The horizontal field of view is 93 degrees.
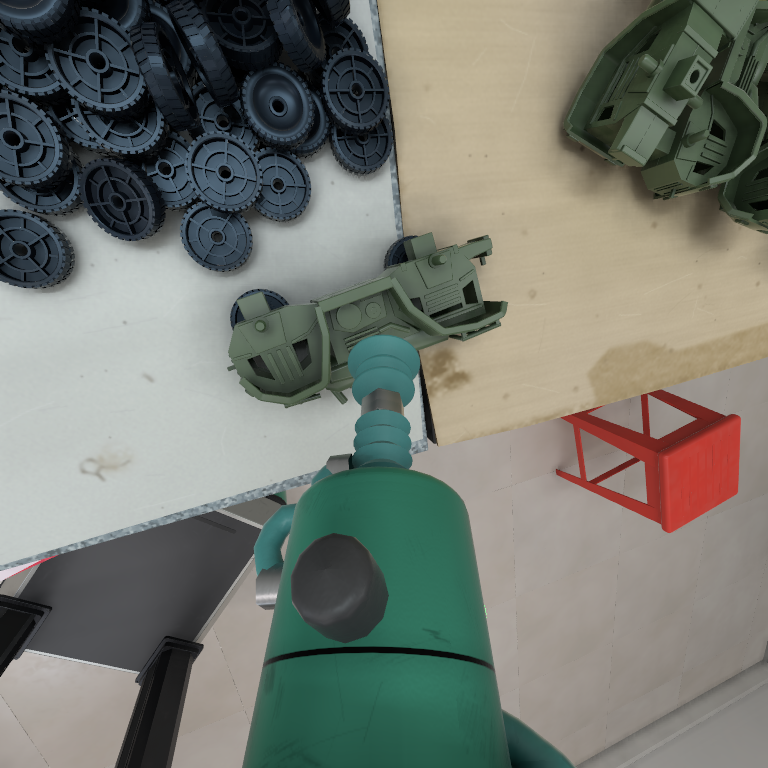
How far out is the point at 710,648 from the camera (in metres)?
2.261

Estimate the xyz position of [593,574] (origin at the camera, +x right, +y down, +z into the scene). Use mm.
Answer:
(1004, 913, 1730)

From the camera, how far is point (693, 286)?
36.9cm

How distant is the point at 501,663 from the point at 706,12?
2.166m

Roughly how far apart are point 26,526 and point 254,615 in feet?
4.047

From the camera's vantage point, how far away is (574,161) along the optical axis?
296mm

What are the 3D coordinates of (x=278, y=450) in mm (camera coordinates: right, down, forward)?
(-83, 53, 285)

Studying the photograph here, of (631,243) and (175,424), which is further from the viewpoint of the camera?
(631,243)

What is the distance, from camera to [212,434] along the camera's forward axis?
26.7 centimetres

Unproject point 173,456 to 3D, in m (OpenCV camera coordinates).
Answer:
(-0.154, 0.053, 0.263)

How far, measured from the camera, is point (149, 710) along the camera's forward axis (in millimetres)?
759

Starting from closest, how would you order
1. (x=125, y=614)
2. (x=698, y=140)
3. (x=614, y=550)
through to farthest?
(x=698, y=140), (x=125, y=614), (x=614, y=550)

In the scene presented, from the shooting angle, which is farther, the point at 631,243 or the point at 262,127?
the point at 631,243

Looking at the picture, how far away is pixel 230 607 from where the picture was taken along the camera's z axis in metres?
1.208

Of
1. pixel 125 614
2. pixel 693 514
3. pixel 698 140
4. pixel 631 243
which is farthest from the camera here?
pixel 693 514

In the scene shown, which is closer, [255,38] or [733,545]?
[255,38]

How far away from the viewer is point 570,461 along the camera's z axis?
1.494 meters

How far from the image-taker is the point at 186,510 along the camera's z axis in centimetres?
27.7

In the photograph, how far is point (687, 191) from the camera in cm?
29.2

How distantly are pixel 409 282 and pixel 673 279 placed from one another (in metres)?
0.301

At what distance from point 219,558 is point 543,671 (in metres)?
1.828

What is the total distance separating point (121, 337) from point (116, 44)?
0.153m

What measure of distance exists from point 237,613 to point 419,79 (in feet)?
4.856
